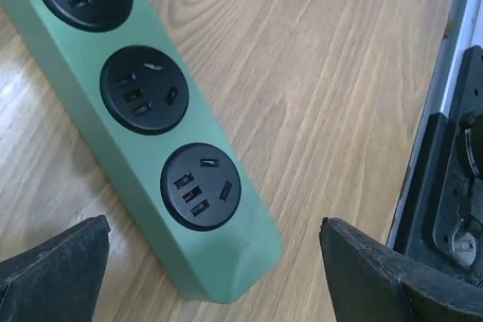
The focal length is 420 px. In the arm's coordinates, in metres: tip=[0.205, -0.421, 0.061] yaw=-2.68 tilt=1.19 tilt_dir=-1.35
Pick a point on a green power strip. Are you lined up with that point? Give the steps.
Green power strip: pixel (214, 263)
Where the gripper would land if lowered vertically: (193, 229)
Error right in the picture ≈ 0.012 m
Error up in the picture ≈ -0.012 m
Picture right, in the arm's axes = (cos(yaw), sin(yaw)) = (cos(-2.68), sin(-2.68)) = (-0.895, -0.445)
Picture up, in the arm's axes = (-sin(yaw), cos(yaw)) = (0.445, -0.895)
Move = error right × picture right + error up × picture up = 0.012 × (-0.895, -0.445) + (-0.012) × (0.445, -0.895) = (-0.016, 0.005) m
Goal = tip + move = (0.205, -0.421) + (-0.016, 0.005) = (0.189, -0.416) m
Distance to move = √((-0.016)² + 0.005²) = 0.017 m
Lined up (within 0.02 m)? 0.017 < 0.02, so yes
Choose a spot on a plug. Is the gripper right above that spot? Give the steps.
Plug: pixel (144, 86)
Where the gripper would land if lowered vertically: (193, 229)
Error right in the picture ≈ -0.023 m
Error up in the picture ≈ 0.054 m
Picture right, in the arm's axes = (cos(yaw), sin(yaw)) = (cos(-2.68), sin(-2.68)) = (-0.895, -0.445)
Picture up, in the arm's axes = (-sin(yaw), cos(yaw)) = (0.445, -0.895)
Move = error right × picture right + error up × picture up = -0.023 × (-0.895, -0.445) + 0.054 × (0.445, -0.895) = (0.045, -0.038) m
Goal = tip + move = (0.205, -0.421) + (0.045, -0.038) = (0.250, -0.459) m
Distance to move = √(0.045² + (-0.038)²) = 0.059 m
Lined up (within 0.02 m)? 0.059 ≥ 0.02, so no
